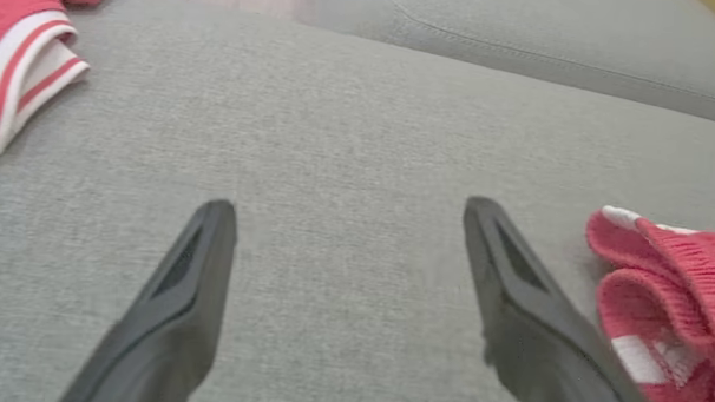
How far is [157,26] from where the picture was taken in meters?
0.34

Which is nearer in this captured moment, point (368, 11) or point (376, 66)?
point (376, 66)

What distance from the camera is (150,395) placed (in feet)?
0.23

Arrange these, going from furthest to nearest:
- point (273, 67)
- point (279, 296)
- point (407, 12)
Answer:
point (407, 12)
point (273, 67)
point (279, 296)

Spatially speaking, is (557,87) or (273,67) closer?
(273,67)

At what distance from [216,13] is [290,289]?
0.25 meters

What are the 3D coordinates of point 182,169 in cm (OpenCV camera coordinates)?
(-7.5, -1.4, 24.4)

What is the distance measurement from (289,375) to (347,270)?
5.0cm

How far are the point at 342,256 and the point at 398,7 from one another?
0.42 metres

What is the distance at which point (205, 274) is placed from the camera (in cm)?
8.6

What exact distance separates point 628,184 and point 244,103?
0.713 ft

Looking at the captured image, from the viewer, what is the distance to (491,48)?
57.1 cm

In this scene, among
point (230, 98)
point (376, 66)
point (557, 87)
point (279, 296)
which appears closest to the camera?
point (279, 296)

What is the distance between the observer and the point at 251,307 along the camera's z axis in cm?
20.5

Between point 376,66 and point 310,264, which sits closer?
point 310,264

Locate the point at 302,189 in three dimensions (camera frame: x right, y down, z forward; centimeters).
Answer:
(-2.4, -0.5, 25.4)

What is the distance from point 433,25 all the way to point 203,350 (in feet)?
1.75

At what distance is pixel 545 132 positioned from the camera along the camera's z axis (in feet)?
1.16

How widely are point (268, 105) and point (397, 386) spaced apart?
0.528 feet

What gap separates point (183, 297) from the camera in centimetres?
8.0

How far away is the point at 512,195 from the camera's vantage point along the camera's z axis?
288mm

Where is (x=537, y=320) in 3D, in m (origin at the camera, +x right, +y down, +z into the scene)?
(0.024, 0.016, 0.079)

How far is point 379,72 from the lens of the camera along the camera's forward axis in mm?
364
